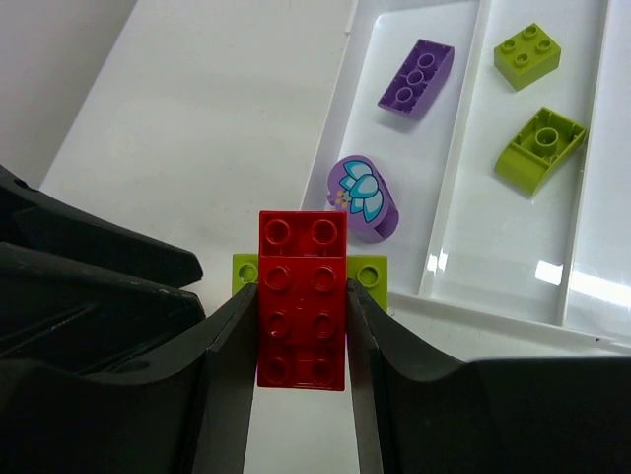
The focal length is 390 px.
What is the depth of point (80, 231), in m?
0.161
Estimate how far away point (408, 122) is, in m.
0.320
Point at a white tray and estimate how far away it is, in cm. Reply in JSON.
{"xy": [480, 254], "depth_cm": 26.8}
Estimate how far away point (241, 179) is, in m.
0.387
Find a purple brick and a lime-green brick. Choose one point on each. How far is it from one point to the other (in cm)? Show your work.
Purple brick: at (417, 83), depth ≈ 30.1 cm
Lime-green brick: at (528, 54), depth ≈ 26.9 cm
Gap in the image plane ≈ 7.0 cm
Depth gap = 30.1 - 26.9 = 3.2 cm
Straight-line distance = sqrt(gap in the image plane^2 + depth gap^2) = sqrt(7.0^2 + 3.2^2) = 7.7 cm
